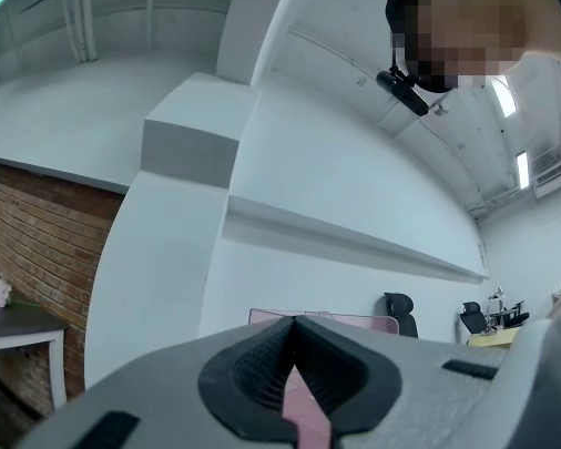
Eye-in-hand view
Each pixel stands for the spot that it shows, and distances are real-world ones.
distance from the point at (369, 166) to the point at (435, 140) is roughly 1.6 metres
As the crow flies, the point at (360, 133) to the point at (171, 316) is 2.0 metres.
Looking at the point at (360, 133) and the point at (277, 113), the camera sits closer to the point at (277, 113).
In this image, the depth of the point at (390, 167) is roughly 1.4 metres.
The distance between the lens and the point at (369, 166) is 1.3 metres.
